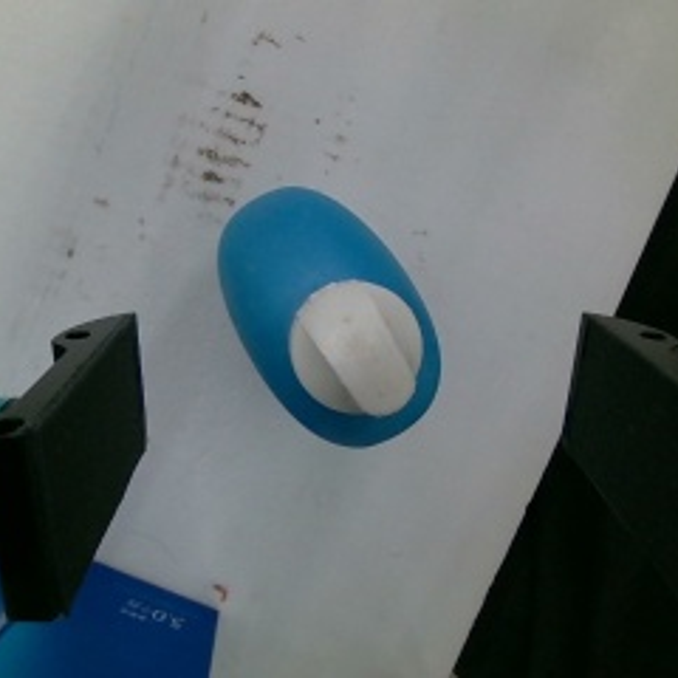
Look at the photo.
For the white cap near [354, 331], is its width over 0.068 metres? True or false? false
If I'm looking through this camera, how far away is the glossy blue detergent bottle? 0.155 metres
Need depth of the white cap near [354, 331] from the camera. 0.145 metres
